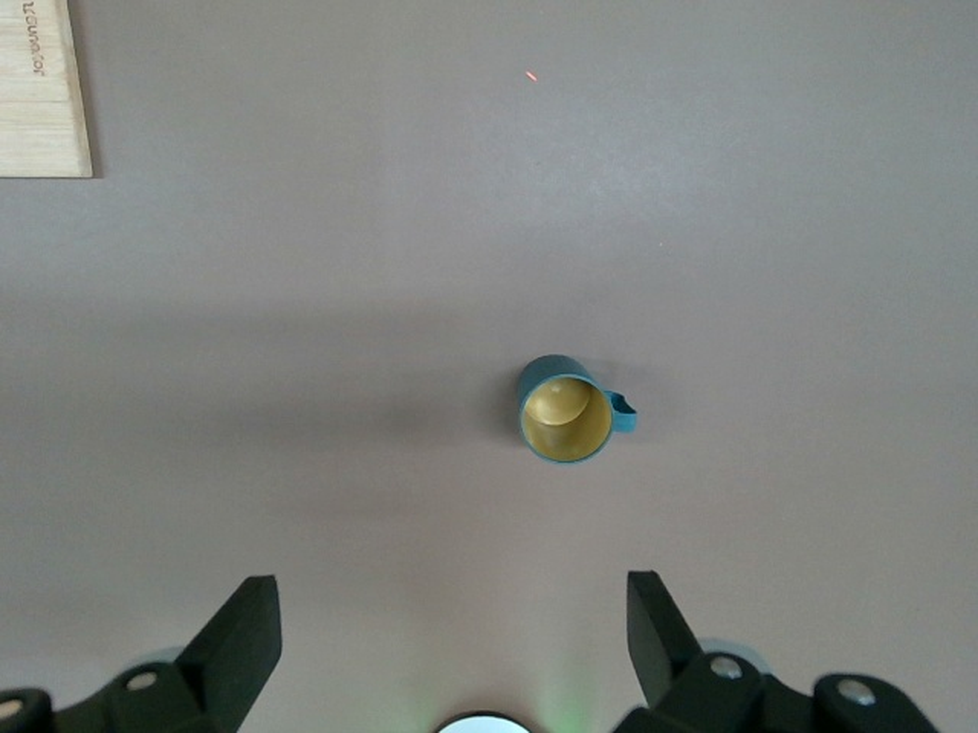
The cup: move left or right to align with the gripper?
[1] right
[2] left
2
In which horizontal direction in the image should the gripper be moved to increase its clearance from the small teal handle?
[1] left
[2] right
1
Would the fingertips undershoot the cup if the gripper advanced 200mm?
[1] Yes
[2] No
1
